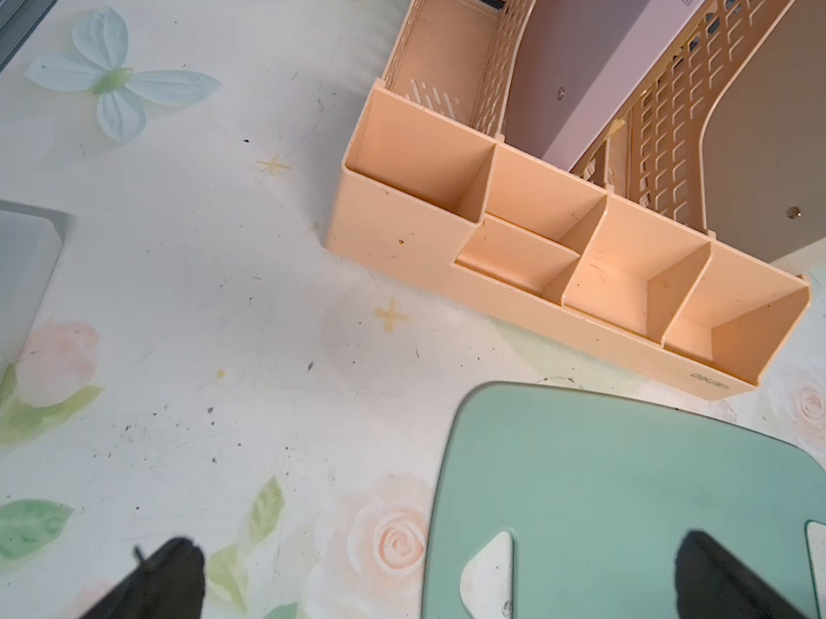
Do you need to move left to be aligned with the peach file organiser at <518, 231>? Return a boolean. false
By how much should the gripper move forward to bring its tips level with the peach file organiser at <518, 231>? Tell me briefly. It's 23.0 cm.
